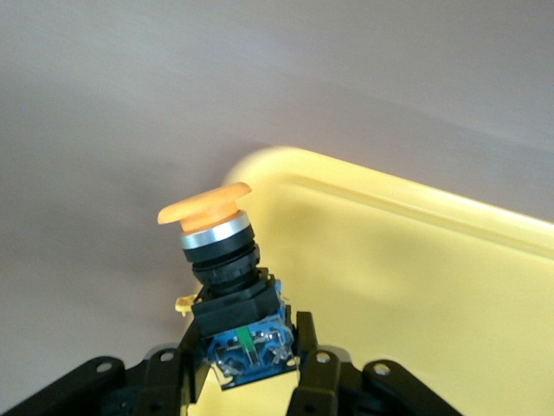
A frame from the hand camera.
> I'm checking: pixel (166, 251) further than 29 cm from the camera?
(A) No
(B) Yes
A
> Estimate the distance that separates pixel (196, 245) and pixel (166, 251).
(A) 11 cm
(B) 6 cm
A
> which is nearer, pixel (134, 376) or pixel (316, 161)
(A) pixel (134, 376)
(B) pixel (316, 161)
A
